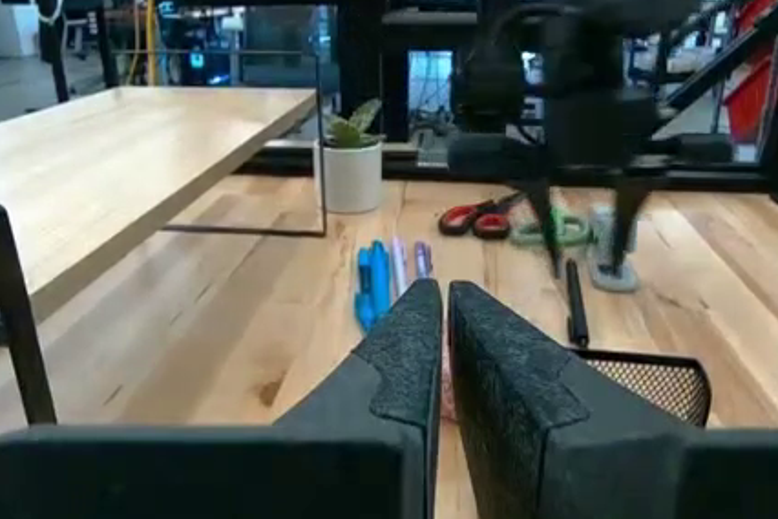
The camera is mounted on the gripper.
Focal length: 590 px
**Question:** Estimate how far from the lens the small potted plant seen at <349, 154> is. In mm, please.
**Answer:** Around 636 millimetres.

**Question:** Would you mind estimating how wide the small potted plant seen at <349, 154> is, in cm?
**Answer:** Around 6.4 centimetres.

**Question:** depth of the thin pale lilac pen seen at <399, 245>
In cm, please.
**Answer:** Around 57.0 centimetres.

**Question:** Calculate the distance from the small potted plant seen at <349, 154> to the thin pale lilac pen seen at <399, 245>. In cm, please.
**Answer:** Around 12.6 centimetres.

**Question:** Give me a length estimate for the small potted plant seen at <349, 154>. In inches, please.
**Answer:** Around 4.2 inches.

